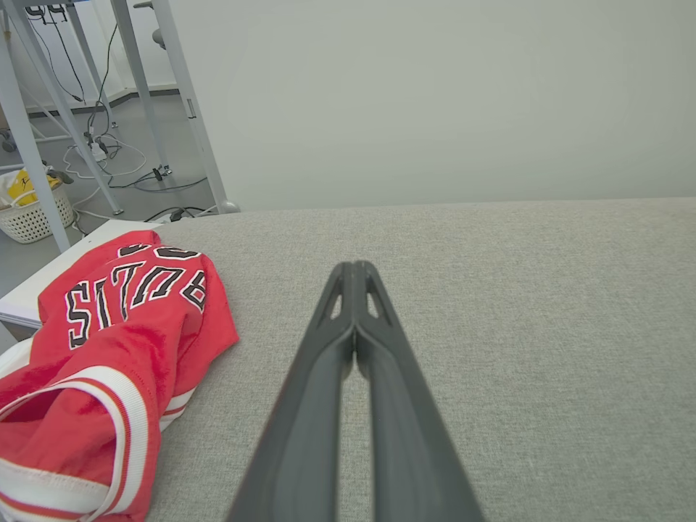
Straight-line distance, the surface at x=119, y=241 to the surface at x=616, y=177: 811 millimeters.
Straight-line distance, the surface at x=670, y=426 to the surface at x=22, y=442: 372 millimeters.
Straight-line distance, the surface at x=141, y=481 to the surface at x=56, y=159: 2341 millimeters.
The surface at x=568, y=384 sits 243 millimeters from the camera.
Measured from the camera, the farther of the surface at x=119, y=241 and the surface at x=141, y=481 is the surface at x=119, y=241.
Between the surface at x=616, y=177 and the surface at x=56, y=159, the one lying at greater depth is the surface at x=56, y=159.
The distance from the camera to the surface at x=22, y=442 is 174 millimeters.
